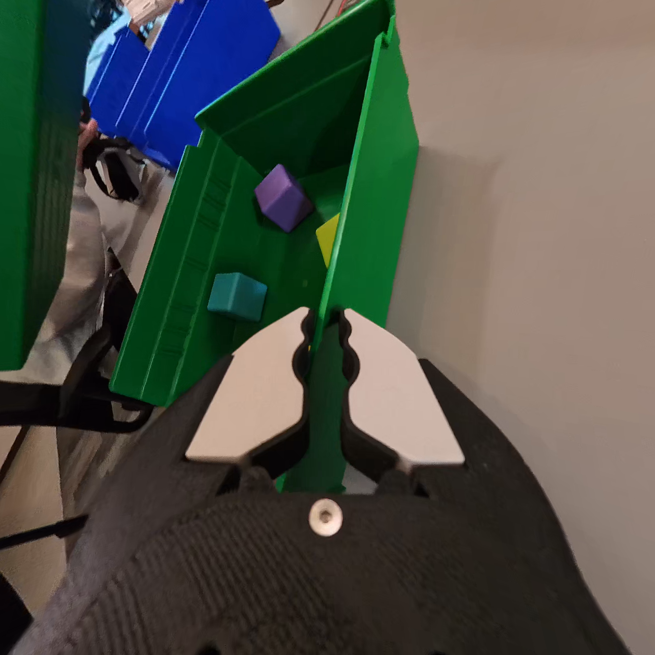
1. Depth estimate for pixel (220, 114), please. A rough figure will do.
Approx. 10 inches.
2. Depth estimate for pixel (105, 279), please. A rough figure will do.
Approx. 24 inches.
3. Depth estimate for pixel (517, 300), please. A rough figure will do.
Approx. 7 inches.
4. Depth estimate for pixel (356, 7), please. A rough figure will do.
Approx. 6 inches.
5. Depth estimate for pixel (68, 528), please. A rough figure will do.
Approx. 29 inches.
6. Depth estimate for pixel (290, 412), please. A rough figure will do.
Approx. 3 inches.
